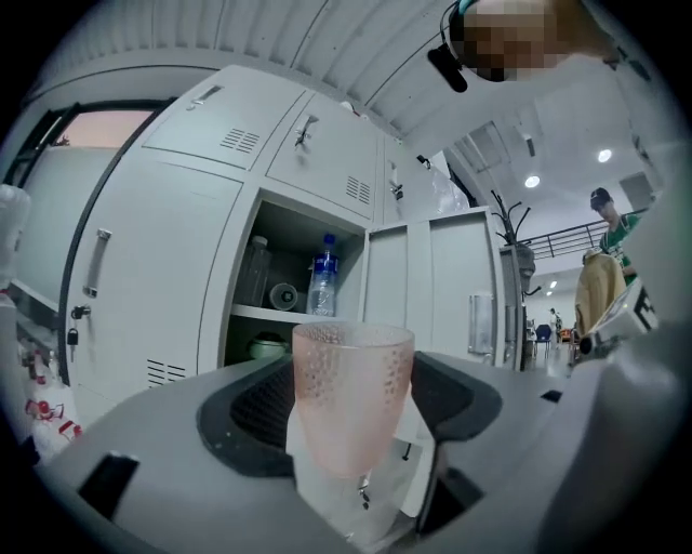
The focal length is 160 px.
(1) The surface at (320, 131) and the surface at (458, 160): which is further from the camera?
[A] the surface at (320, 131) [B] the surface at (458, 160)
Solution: B
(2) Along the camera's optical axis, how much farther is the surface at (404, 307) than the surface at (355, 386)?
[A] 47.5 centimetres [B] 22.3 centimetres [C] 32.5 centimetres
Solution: B
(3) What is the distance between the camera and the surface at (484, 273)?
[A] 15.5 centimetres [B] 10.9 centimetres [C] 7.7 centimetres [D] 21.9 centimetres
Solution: D
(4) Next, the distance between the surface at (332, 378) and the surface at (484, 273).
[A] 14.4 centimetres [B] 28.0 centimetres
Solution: B
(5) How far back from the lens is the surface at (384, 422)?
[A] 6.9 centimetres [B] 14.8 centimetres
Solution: A
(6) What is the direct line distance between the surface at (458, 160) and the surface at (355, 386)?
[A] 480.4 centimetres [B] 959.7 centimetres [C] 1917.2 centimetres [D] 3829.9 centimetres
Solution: A
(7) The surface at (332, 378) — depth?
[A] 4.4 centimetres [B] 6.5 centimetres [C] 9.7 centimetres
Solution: B
